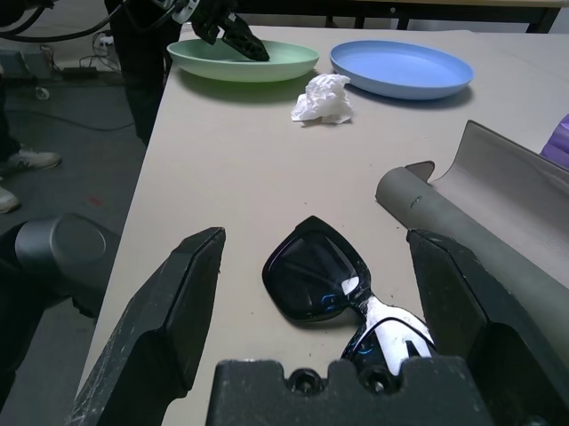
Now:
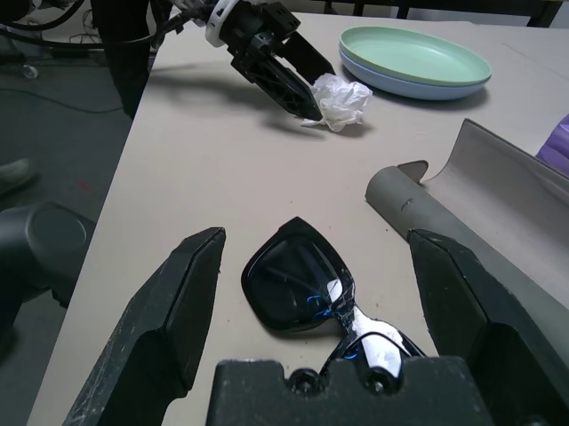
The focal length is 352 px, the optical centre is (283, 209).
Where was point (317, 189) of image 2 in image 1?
[329, 191]
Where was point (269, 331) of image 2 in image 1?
[291, 321]
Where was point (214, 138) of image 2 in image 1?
[228, 146]
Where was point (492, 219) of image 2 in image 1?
[500, 215]
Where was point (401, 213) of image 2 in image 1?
[410, 210]
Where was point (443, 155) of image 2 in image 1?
[448, 156]
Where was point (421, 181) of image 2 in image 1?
[429, 181]
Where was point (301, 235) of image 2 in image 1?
[317, 232]
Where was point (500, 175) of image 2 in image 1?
[505, 172]
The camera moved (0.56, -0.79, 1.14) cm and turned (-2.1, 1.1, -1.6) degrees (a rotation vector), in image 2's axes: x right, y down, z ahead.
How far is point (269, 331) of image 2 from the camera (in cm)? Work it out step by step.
Match in image 1: (291, 321)
Lens distortion: small
Without the rotation = (291, 321) rotated by (2.1, -1.1, 1.6) degrees = (281, 307)
Parallax in y = 307 − 331 = -24 px
Pixels from centre = 307 − 209 = 98 px
Depth = (focal length × move down − pixels from centre × move ahead) ÷ parallax = (352 × (-0.79) − 98 × 1.14) ÷ (-24) = (-278.08 − 111.72) ÷ (-24) = -389.8 ÷ (-24) = 16.2 cm
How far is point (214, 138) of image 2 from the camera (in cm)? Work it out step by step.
Match in image 1: (228, 146)
Lens distortion: small
Without the rotation = (228, 146) rotated by (2.1, -1.1, 1.6) degrees = (223, 131)
Parallax in x = 223 − 214 = 9 px, too small to triangulate
Depth ≈ 29.3 cm
